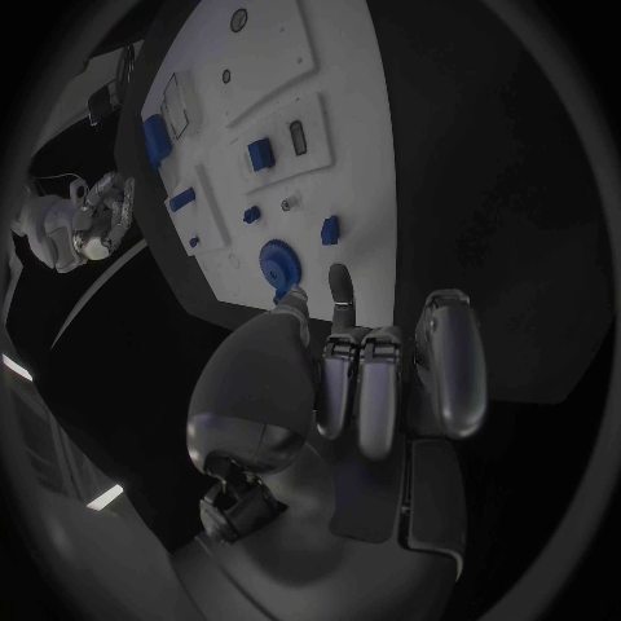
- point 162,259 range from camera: 0.449 metres
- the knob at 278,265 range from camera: 0.205 metres
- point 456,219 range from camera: 0.112 metres
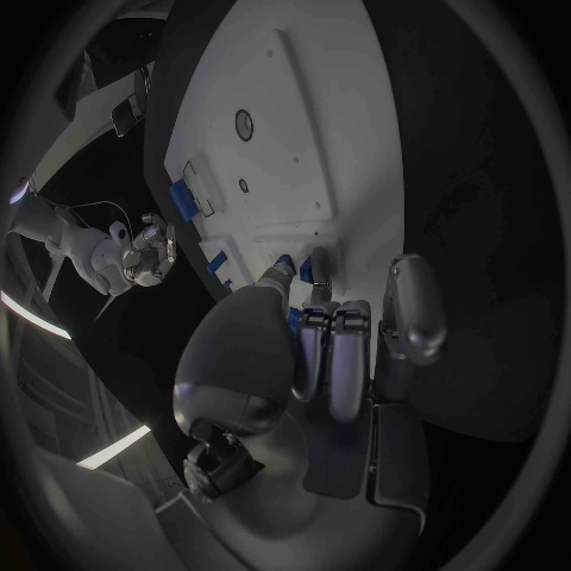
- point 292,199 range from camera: 0.122 metres
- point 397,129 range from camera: 0.058 metres
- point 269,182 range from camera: 0.126 metres
